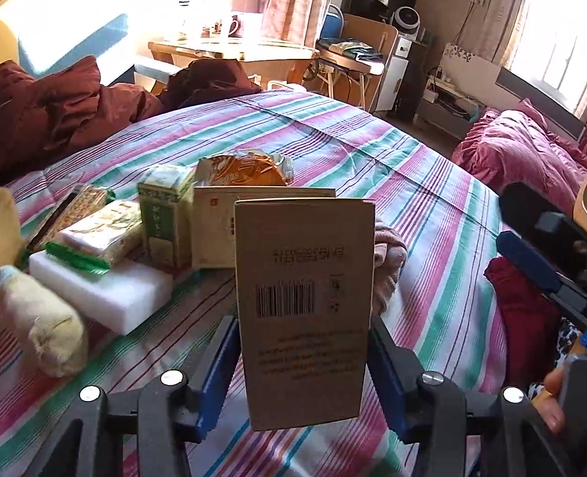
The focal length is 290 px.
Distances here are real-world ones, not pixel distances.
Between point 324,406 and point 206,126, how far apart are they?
39.4 centimetres

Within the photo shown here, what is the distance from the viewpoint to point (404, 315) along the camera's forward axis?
0.212 metres

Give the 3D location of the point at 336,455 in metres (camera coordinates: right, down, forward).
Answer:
(0.023, 0.121, 0.128)

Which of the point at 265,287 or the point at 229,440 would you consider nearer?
the point at 265,287

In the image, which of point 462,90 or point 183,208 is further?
point 462,90

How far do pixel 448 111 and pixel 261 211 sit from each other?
2.589m

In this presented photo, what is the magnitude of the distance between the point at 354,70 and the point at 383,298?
1.643 m

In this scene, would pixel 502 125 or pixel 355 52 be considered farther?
pixel 355 52

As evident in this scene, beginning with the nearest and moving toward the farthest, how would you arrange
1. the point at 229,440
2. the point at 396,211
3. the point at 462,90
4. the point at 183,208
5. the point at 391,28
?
the point at 229,440 → the point at 183,208 → the point at 396,211 → the point at 391,28 → the point at 462,90

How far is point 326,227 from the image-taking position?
0.318 feet

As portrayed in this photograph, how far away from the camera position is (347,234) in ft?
0.324

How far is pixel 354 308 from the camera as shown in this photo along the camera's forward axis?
103 millimetres

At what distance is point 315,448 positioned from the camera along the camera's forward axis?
0.132m

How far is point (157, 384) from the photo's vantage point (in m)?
0.069

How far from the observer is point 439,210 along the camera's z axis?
34.0 cm

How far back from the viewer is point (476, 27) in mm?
1687

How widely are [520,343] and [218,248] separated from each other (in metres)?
0.273

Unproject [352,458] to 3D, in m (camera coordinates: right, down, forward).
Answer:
(0.032, 0.122, 0.125)

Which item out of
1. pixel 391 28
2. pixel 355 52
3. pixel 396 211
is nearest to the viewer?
pixel 396 211

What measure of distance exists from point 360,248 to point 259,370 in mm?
59

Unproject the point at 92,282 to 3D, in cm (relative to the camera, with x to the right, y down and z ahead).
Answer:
(-11.9, 2.5, 14.0)

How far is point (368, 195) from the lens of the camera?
33.0 centimetres

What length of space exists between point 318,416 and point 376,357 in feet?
0.134
